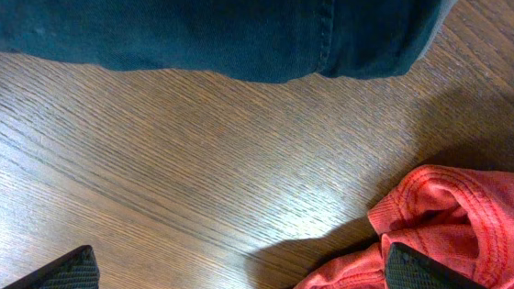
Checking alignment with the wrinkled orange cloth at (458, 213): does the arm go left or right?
right

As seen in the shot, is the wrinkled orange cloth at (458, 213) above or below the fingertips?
above

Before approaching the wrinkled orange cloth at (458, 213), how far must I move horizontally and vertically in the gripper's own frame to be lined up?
right by 11.6 centimeters; down by 2.5 centimeters

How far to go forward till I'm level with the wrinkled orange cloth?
5.8 centimeters

